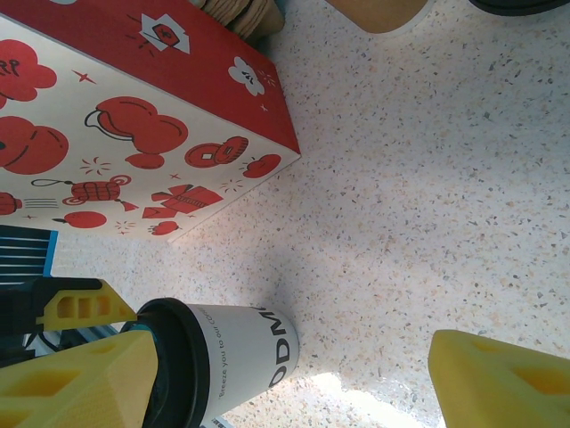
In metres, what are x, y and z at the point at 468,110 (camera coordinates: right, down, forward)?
(0.119, -0.070, 0.225)

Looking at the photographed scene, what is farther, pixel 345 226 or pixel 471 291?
pixel 345 226

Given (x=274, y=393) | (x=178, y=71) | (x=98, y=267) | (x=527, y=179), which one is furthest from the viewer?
(x=98, y=267)

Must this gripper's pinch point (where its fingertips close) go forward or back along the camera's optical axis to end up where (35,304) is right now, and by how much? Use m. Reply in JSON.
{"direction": "forward", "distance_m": 0.070}

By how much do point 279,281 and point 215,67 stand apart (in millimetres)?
181

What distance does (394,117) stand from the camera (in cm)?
25.7

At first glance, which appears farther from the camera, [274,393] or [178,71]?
[274,393]

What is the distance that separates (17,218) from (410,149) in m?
0.321

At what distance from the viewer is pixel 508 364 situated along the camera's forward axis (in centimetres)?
6.9

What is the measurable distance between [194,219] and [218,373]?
0.208 metres

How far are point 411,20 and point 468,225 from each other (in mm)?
152

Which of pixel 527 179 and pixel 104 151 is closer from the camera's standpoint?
pixel 527 179

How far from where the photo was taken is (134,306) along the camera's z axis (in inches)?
18.01

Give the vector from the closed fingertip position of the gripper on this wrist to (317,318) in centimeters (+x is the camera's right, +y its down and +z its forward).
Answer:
(2.4, 4.6, 18.5)

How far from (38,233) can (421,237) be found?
780 mm

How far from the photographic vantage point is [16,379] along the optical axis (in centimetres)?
6.6

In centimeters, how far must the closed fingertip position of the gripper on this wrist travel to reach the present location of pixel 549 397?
5.5

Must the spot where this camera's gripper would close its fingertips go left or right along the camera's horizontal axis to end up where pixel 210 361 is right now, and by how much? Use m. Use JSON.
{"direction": "left", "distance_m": 0.046}

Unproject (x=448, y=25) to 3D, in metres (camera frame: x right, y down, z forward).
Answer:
(0.113, -0.133, 0.240)

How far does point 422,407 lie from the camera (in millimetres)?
220

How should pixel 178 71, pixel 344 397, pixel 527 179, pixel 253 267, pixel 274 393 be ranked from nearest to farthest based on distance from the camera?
pixel 527 179, pixel 178 71, pixel 344 397, pixel 274 393, pixel 253 267

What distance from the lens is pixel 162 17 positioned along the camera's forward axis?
0.769ft

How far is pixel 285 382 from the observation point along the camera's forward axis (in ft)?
0.953

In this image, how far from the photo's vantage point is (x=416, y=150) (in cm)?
24.4

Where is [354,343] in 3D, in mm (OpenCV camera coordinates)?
(50, 93, 256)

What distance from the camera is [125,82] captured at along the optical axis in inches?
7.66

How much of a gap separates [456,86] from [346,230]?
12.5cm
